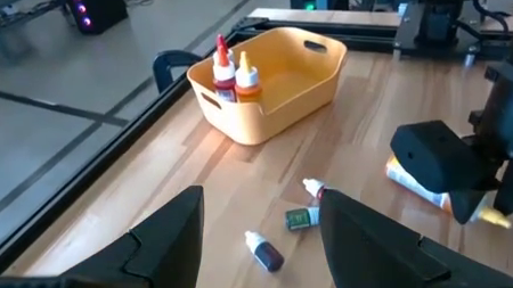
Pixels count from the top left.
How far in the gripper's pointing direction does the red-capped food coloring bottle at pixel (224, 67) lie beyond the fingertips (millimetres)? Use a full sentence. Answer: The red-capped food coloring bottle at pixel (224, 67) lies ahead of the gripper tips, along the gripper axis, by 376mm.
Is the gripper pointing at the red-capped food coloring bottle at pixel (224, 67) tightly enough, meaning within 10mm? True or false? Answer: false
